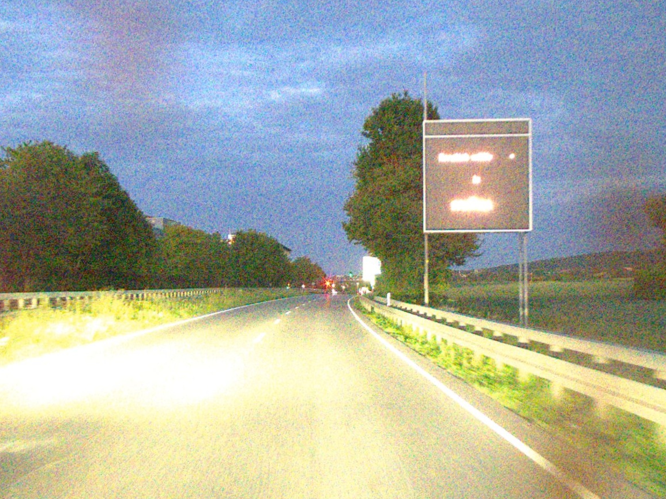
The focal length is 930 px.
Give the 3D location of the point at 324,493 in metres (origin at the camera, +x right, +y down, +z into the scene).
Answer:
(-0.06, 1.72, 6.83)

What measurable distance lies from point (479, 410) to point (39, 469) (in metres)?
5.88

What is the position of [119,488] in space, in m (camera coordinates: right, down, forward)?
(-1.61, 1.71, 6.93)

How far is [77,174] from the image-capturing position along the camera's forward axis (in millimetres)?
67856

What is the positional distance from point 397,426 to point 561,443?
1.85 metres

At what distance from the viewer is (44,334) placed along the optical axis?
22.4 m

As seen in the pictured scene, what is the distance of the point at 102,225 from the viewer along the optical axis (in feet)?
229

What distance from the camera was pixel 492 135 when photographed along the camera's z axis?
104 feet

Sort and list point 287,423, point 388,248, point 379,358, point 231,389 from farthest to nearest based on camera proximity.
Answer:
point 388,248 → point 379,358 → point 231,389 → point 287,423

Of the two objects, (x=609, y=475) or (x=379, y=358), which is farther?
(x=379, y=358)

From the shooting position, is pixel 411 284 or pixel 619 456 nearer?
pixel 619 456

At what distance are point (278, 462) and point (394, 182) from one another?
154 feet

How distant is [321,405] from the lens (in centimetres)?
1182

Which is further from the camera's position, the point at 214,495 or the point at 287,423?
the point at 287,423

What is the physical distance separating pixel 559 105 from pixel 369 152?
28782 millimetres

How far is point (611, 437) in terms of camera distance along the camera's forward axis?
1054 cm

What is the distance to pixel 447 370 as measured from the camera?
17329mm

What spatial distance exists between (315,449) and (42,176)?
206ft

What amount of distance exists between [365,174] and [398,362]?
40.8 m

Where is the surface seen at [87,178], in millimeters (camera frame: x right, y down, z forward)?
(-20680, -5662, 78429)

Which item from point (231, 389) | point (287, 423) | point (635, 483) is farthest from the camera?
point (231, 389)

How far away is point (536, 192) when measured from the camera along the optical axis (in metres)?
31.4

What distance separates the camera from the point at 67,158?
69172 mm
